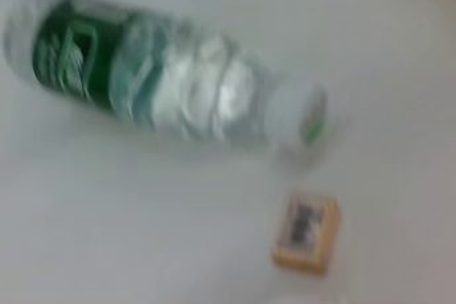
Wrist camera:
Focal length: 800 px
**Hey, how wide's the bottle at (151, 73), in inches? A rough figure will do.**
About 2 inches across.

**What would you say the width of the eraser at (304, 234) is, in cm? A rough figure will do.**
roughly 2 centimeters

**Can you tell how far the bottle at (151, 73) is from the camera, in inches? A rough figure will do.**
Around 15 inches.

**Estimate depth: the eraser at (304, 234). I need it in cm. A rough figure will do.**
About 35 centimeters from the camera.

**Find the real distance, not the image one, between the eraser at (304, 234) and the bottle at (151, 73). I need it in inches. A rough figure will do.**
Best guess: 4 inches.

